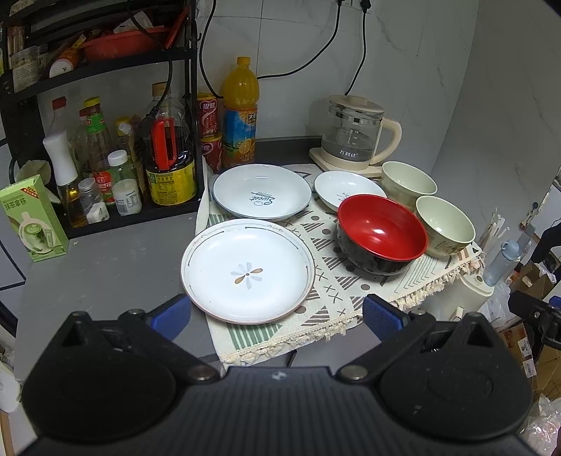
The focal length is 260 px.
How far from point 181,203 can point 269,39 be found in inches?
18.12

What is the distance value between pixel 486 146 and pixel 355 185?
0.827 metres

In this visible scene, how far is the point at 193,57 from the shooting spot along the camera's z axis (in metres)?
0.357

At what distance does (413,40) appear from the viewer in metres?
0.632

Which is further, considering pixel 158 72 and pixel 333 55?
pixel 333 55

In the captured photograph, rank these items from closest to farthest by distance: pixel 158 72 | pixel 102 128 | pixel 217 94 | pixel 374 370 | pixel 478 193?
pixel 374 370, pixel 102 128, pixel 158 72, pixel 217 94, pixel 478 193

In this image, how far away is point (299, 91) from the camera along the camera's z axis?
0.658 m

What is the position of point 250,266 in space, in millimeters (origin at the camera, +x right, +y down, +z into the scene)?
(-43, 53, 426)

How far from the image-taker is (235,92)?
0.519 metres

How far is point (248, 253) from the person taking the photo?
1.453 ft

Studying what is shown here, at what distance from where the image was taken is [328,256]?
46.8 centimetres

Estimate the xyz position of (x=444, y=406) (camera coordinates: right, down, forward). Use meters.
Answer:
(0.038, 0.040, 0.041)

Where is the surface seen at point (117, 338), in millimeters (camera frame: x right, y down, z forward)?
(-57, 37, 76)

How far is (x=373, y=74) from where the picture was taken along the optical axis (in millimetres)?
692

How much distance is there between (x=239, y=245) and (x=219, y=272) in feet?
0.214

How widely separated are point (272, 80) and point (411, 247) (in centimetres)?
53.0

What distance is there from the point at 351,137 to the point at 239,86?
0.988ft

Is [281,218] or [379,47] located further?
[379,47]

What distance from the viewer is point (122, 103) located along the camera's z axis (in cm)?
47.5

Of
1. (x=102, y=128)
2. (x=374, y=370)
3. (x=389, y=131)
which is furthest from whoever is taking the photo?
(x=389, y=131)

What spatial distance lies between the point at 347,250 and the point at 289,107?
478 millimetres

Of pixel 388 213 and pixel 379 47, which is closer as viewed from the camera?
pixel 388 213

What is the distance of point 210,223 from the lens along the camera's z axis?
0.502 metres
